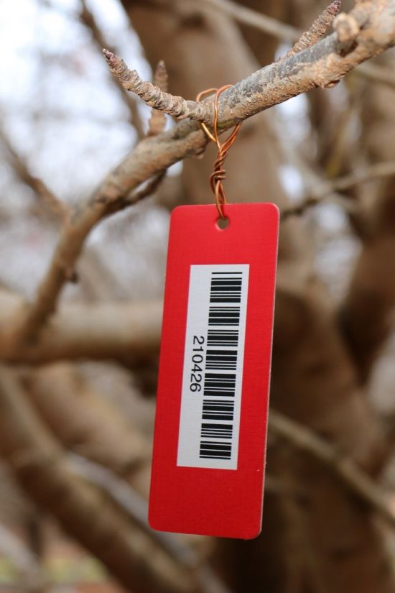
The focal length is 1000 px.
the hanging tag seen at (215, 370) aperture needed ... 1 inch
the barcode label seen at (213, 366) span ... 2 inches
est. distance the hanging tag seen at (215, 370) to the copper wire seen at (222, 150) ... 2 inches
